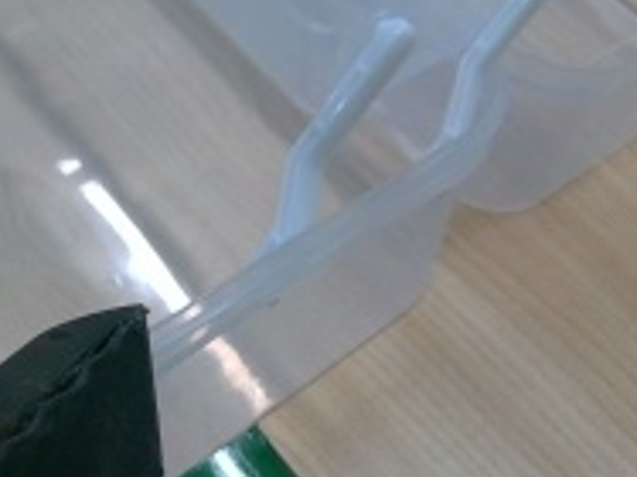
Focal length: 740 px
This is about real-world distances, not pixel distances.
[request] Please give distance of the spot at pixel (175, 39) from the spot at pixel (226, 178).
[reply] Just about 3.3 in.
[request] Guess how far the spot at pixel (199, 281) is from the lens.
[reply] Looks like 11.2 in.
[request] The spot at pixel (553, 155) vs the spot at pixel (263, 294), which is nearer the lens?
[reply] That's the spot at pixel (263, 294).
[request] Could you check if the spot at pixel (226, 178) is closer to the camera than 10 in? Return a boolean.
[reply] false
